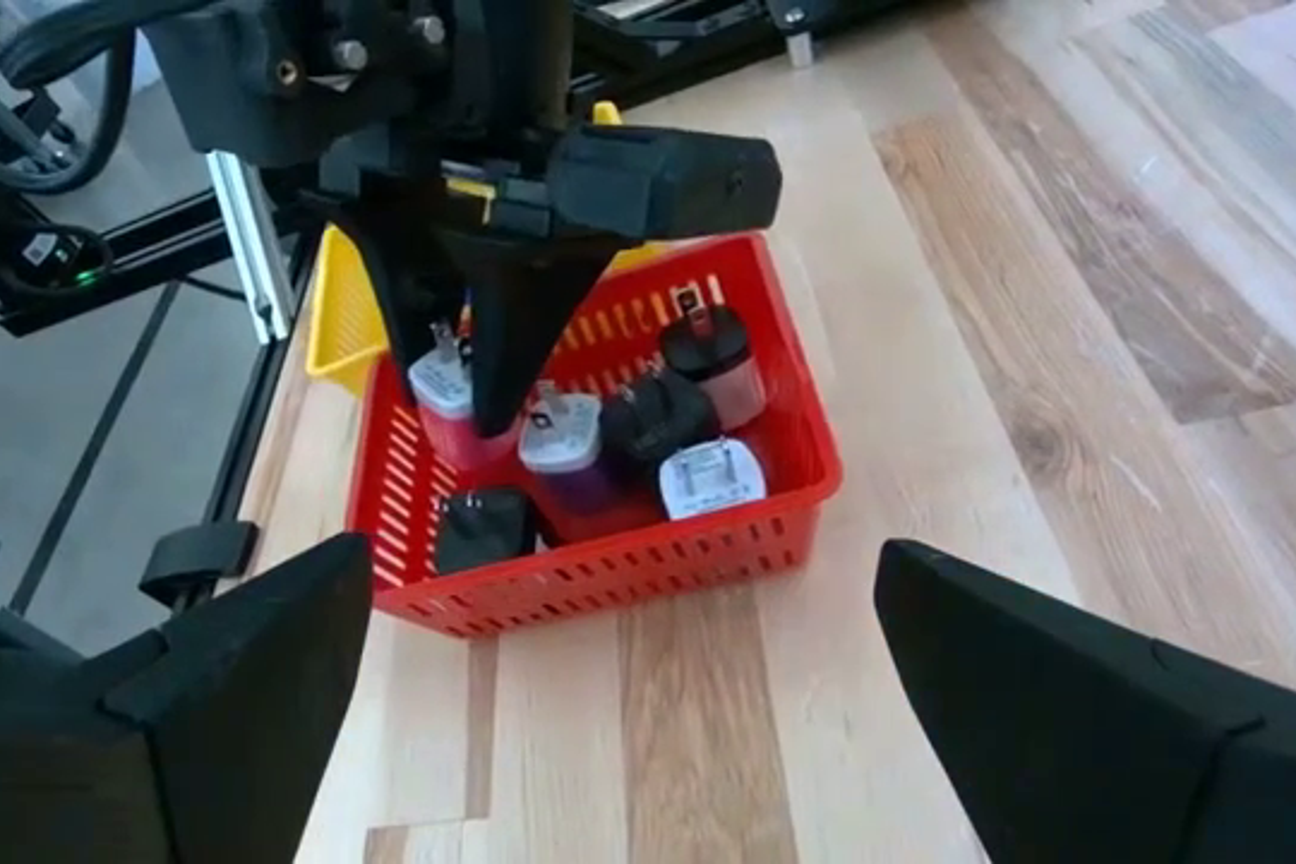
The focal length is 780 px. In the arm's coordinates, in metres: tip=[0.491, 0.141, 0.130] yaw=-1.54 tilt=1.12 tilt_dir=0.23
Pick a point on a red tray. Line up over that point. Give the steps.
Red tray: at (618, 572)
Spot straight below the gripper: (800, 829)
Error right in the picture ~ -0.034 m
Error up in the picture ~ 0.066 m
Picture right, in the arm's axes = (cos(yaw), sin(yaw)) = (cos(-1.54), sin(-1.54)) = (0.031, -1.000)
Picture up, in the arm's axes = (-sin(yaw), cos(yaw)) = (1.000, 0.031)
Move = error right * picture right + error up * picture up = -0.034 * (0.031, -1.000) + 0.066 * (1.000, 0.031) = (0.065, 0.036) m
New position = tip + move = (0.491, 0.141) + (0.065, 0.036) = (0.556, 0.177) m
Length of the move = sqrt(0.065**2 + 0.036**2) = 0.074 m
Lined up to begin with (within 0.02 m)? 0.074 >= 0.02, so no
